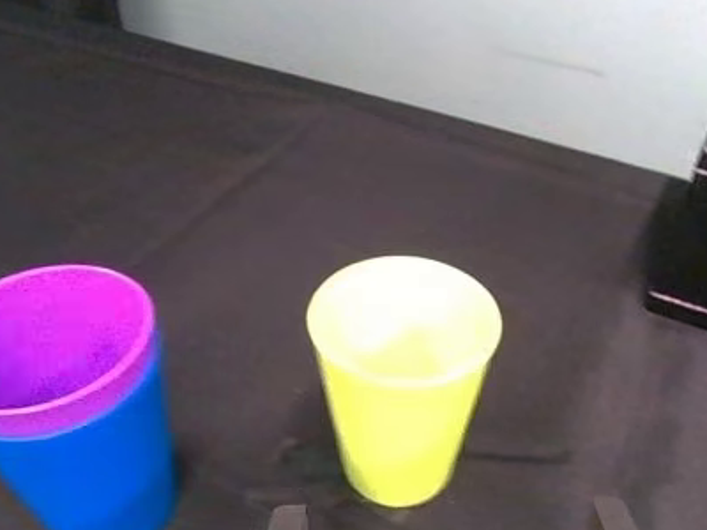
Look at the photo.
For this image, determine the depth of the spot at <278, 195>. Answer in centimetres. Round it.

45 cm.

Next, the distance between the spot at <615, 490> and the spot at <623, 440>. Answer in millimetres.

27 mm.

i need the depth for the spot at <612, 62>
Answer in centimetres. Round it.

71 cm.

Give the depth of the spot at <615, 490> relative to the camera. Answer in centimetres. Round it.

27 cm.

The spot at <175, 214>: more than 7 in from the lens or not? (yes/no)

Yes.

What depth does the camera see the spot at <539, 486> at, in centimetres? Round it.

27 cm.

